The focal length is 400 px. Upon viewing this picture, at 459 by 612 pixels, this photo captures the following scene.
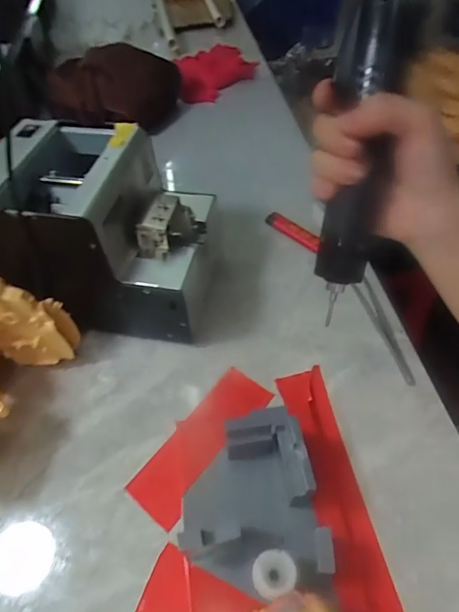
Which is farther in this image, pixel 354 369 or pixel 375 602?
pixel 354 369

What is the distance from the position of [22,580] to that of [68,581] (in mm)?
33

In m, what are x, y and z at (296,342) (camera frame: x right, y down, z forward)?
(0.063, 0.035, 0.379)

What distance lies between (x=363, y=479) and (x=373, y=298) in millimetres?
172

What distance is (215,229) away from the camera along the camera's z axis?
1.480 feet

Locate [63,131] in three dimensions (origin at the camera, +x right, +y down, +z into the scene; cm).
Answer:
(-15.1, -15.9, 36.8)

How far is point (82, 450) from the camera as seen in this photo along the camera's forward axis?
0.33 metres

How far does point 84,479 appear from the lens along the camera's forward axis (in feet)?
1.02

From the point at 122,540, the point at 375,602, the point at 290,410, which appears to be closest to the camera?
the point at 375,602

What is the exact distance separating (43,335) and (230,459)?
18.4 cm

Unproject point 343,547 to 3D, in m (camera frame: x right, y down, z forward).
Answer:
(0.075, 0.160, 0.267)

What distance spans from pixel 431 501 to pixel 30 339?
0.34 metres

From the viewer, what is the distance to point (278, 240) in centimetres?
45.8

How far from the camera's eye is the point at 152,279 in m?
0.33

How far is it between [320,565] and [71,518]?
179mm

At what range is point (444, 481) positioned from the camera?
29.8 centimetres

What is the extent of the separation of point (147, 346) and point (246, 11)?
4.056 ft

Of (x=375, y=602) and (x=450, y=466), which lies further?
(x=450, y=466)

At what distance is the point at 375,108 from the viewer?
0.748ft

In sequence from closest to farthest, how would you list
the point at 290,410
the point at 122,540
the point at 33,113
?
the point at 122,540
the point at 290,410
the point at 33,113

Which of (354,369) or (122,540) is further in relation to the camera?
(354,369)

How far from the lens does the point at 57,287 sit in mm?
376

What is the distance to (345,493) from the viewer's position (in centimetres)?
29.0
